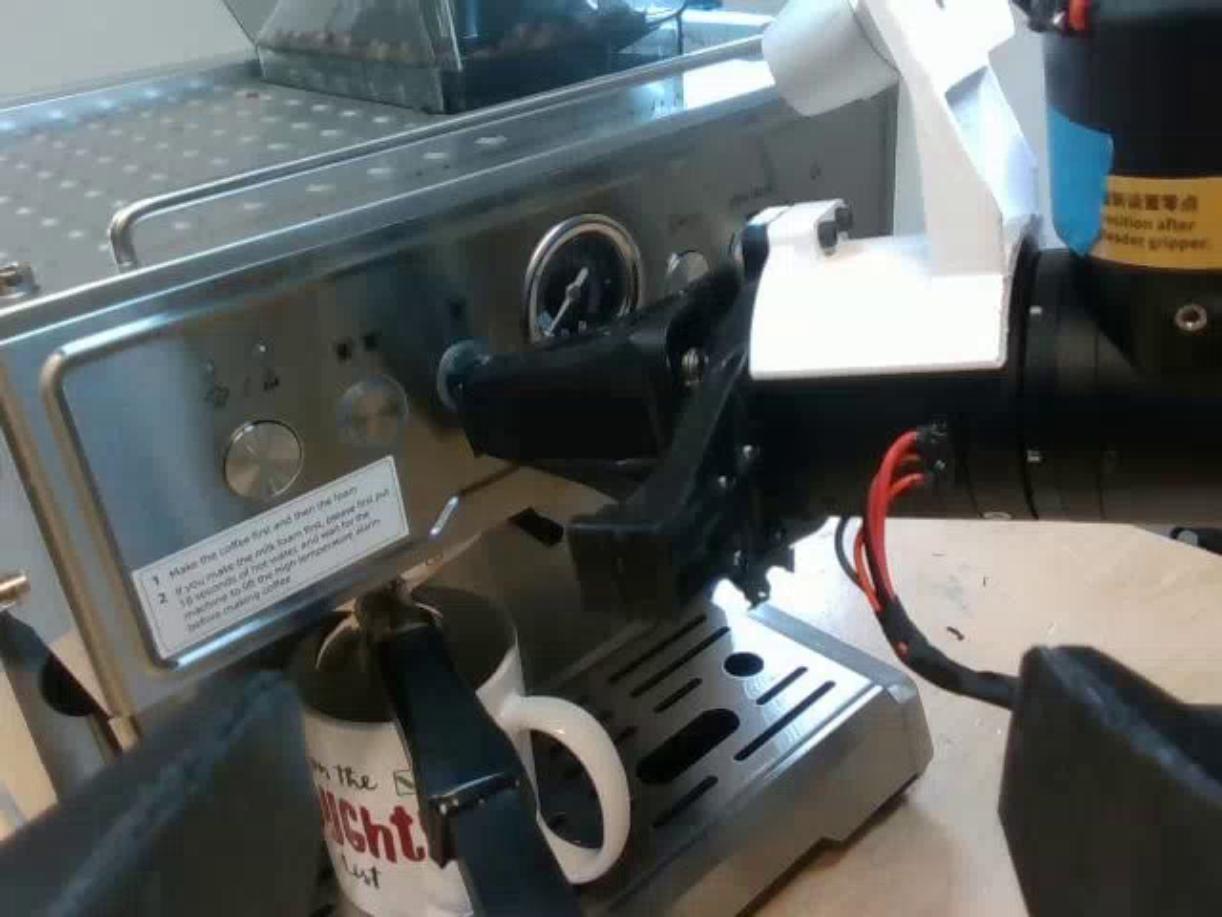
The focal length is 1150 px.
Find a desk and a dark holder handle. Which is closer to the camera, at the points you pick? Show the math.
Desk: pixel (1091, 593), depth ≈ 65.7 cm
Dark holder handle: pixel (447, 765), depth ≈ 28.4 cm
Comparison: 28.4 < 65.7
Answer: dark holder handle
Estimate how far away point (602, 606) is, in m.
0.217
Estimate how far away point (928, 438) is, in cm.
22.4
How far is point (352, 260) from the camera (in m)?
0.271
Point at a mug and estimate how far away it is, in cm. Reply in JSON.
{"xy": [354, 782], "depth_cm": 38.6}
